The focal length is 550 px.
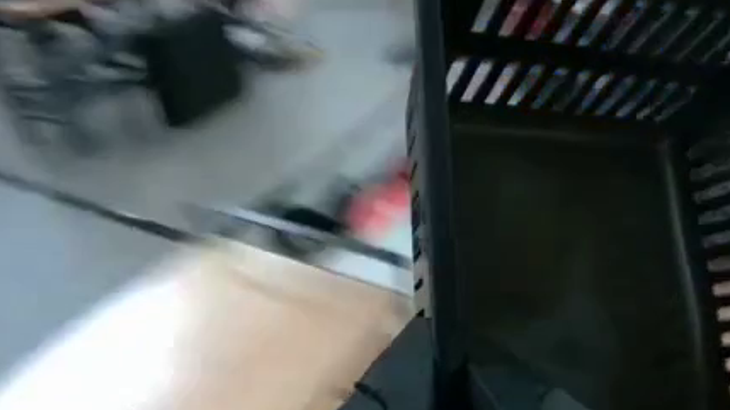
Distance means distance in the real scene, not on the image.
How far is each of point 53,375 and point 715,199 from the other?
0.393m

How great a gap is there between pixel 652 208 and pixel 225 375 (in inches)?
10.38

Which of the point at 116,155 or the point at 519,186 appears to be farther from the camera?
the point at 116,155

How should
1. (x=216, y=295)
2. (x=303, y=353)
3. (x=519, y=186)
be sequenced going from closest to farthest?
(x=519, y=186)
(x=303, y=353)
(x=216, y=295)

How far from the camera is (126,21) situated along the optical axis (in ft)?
10.725

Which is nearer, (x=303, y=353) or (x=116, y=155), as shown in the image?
(x=303, y=353)

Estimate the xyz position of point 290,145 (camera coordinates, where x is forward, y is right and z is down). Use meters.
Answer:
(2.973, -0.391, -0.309)

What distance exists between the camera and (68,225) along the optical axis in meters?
2.611

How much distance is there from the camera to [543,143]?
0.199 metres

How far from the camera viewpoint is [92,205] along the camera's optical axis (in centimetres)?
272.4

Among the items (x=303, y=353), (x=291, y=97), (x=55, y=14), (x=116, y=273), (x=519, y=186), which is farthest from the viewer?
(x=291, y=97)

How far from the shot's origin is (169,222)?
8.121 ft

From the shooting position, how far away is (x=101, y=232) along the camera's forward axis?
2.509 m

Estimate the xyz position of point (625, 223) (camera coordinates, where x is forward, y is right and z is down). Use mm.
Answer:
(192, 93, 7)

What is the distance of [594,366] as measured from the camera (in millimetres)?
169

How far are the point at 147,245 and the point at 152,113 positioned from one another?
1.531 meters

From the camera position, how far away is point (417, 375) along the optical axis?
0.075 meters

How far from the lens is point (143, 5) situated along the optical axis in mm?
3340

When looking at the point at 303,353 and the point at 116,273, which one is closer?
the point at 303,353

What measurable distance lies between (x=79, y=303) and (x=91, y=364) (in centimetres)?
195.3

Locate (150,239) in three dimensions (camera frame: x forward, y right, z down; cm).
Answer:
(240.1, -91.4, 14.9)

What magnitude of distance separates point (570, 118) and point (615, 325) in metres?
0.075

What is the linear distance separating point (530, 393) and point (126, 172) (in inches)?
125.35
